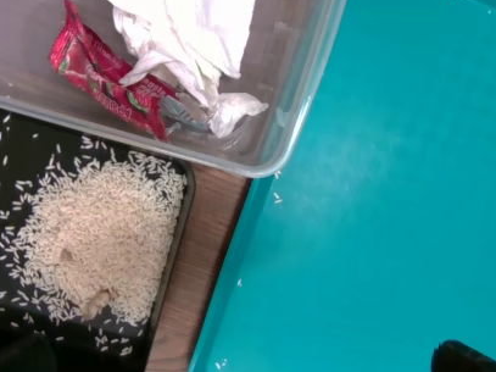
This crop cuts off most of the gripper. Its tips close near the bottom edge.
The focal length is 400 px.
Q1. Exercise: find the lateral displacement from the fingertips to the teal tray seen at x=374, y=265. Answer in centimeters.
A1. 10.8 centimeters to the right

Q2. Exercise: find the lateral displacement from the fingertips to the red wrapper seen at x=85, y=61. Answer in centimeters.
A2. 10.3 centimeters to the left

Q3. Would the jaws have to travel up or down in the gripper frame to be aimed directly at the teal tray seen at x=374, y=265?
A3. down

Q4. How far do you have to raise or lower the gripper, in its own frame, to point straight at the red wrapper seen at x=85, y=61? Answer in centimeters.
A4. 5.0 centimeters up

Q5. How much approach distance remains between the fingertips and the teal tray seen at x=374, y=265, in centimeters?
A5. 21.2 centimeters

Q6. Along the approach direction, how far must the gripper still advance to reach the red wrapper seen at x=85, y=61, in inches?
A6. 7.8 inches

